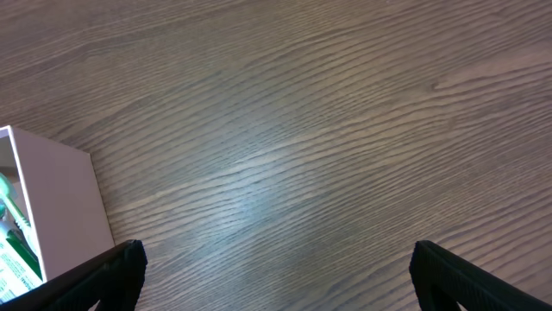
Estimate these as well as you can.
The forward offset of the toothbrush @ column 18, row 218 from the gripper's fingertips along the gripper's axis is 14.5 cm.
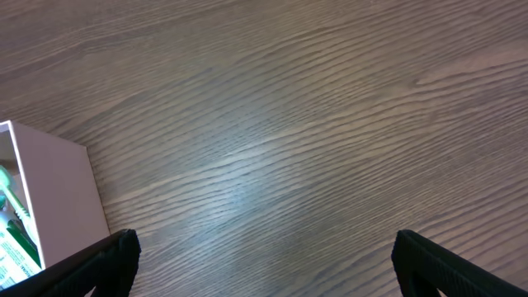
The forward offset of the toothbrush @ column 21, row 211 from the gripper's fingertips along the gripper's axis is 14.5 cm.
